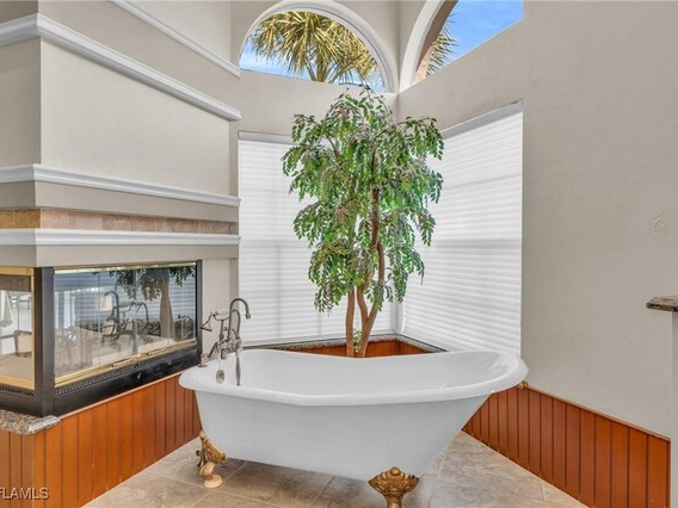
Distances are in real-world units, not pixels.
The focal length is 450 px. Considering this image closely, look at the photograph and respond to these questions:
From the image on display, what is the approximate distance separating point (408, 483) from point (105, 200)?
6.67 ft

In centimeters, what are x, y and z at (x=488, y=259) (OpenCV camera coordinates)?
(95, 3, 283)

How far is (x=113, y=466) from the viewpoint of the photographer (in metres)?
2.36

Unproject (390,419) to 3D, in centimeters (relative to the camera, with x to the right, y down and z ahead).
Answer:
(24, 75, 201)

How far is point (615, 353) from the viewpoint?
80.3 inches

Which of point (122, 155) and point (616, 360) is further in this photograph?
point (122, 155)

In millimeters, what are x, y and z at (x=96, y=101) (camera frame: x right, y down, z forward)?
(-1216, -763, 2267)

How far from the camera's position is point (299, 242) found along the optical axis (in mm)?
3553

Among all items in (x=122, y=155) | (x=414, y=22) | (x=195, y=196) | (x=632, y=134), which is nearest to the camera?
(x=632, y=134)

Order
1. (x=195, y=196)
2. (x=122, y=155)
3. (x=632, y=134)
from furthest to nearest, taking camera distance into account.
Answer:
(x=195, y=196) > (x=122, y=155) > (x=632, y=134)

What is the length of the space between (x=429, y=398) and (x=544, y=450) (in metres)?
0.96

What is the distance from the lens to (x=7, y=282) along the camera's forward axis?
2.13 meters

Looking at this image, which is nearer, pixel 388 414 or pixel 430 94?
pixel 388 414

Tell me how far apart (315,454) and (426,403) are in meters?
0.59

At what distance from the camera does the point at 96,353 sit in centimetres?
236

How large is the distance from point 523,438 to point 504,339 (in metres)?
0.57

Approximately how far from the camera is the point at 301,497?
2.30 meters

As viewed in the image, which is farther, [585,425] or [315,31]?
[315,31]

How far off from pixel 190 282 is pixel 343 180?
1.20 metres

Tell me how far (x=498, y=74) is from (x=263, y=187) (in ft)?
5.98

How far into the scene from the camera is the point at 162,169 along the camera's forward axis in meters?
2.69

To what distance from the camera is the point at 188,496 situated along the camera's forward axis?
2.31 m

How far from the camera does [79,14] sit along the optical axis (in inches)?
85.2
